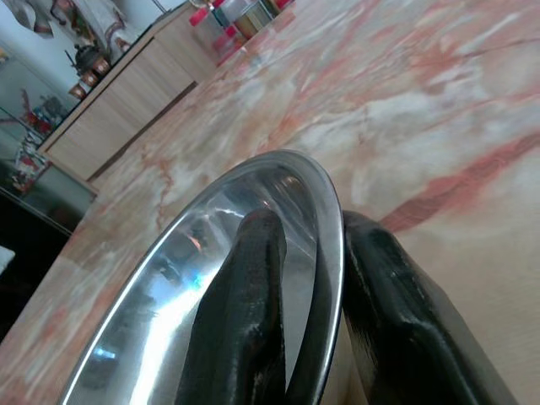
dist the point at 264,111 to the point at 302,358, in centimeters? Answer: 34.6
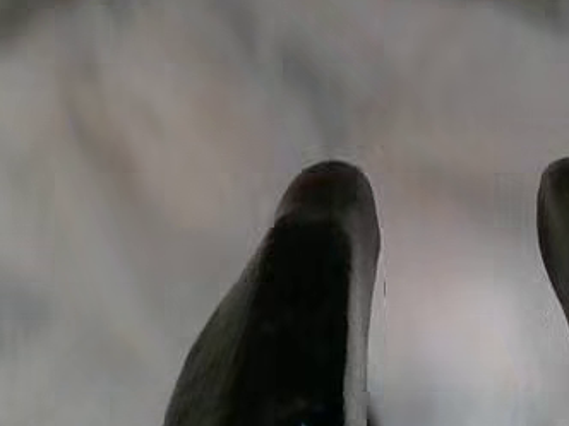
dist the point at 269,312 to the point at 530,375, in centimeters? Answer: 63.2
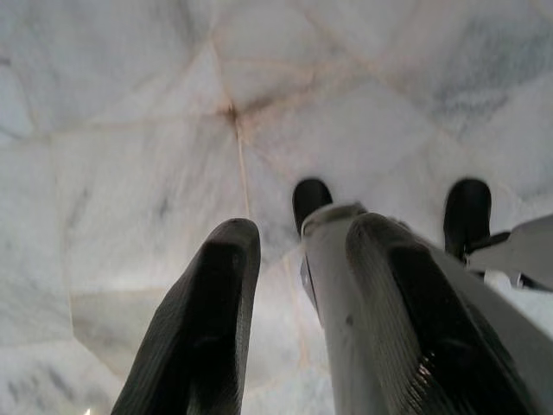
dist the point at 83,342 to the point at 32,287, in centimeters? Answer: 15.3
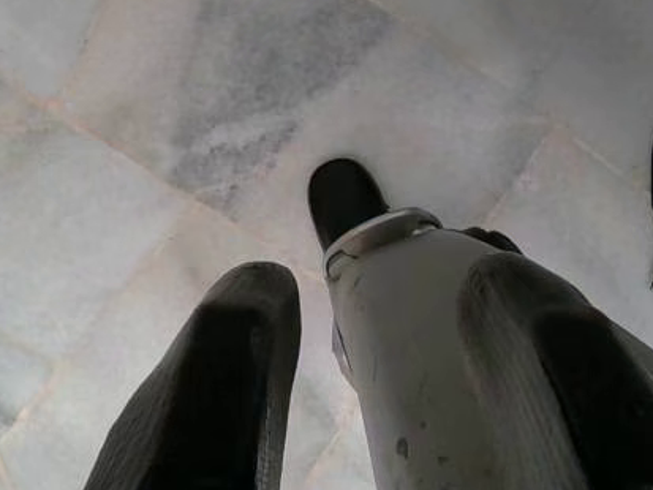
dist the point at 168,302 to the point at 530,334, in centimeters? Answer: 61.6
